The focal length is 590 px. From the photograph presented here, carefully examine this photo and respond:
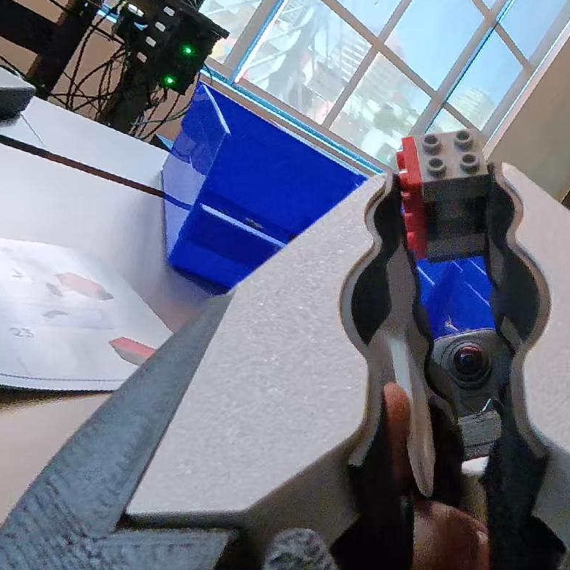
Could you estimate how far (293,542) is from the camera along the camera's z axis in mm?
65

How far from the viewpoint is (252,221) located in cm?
68.0

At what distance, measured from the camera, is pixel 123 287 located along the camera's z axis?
0.391 meters

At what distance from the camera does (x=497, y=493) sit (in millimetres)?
198

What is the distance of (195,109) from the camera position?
621mm
